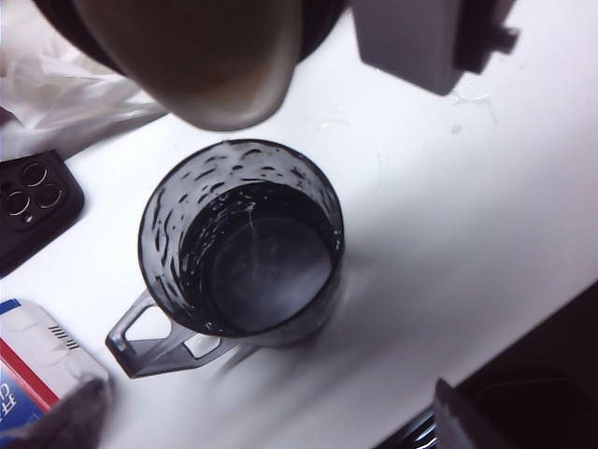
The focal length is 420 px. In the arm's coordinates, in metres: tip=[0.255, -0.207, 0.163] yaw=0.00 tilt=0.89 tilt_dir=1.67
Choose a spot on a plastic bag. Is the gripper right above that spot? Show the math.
Plastic bag: at (65, 102)
Where the gripper would land: (317, 397)
Error right in the picture ≈ -0.154 m
Error up in the picture ≈ 0.165 m
Picture right, in the arm's axes = (cos(yaw), sin(yaw)) = (cos(0.00), sin(0.00)) = (1.000, 0.000)
Picture up, in the arm's axes = (-sin(yaw), cos(yaw)) = (0.000, 1.000)
Move = error right × picture right + error up × picture up = -0.154 × (1.000, 0.000) + 0.165 × (0.000, 1.000) = (-0.154, 0.165) m
New position = tip + move = (0.255, -0.207) + (-0.154, 0.165) = (0.101, -0.042) m
Length of the move = √((-0.154)² + 0.165²) = 0.226 m
Lined up (within 0.02 m)? 0.226 ≥ 0.02, so no
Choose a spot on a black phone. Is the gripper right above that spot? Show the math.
Black phone: at (40, 192)
Where the gripper would land: (317, 397)
Error right in the picture ≈ -0.172 m
Error up in the picture ≈ 0.114 m
Picture right, in the arm's axes = (cos(yaw), sin(yaw)) = (cos(0.00), sin(0.00)) = (1.000, 0.000)
Picture up, in the arm's axes = (-sin(yaw), cos(yaw)) = (0.000, 1.000)
Move = error right × picture right + error up × picture up = -0.172 × (1.000, 0.000) + 0.114 × (0.000, 1.000) = (-0.172, 0.114) m
New position = tip + move = (0.255, -0.207) + (-0.172, 0.114) = (0.083, -0.093) m
Length of the move = √((-0.172)² + 0.114²) = 0.206 m
Lined up (within 0.02 m)? 0.206 ≥ 0.02, so no
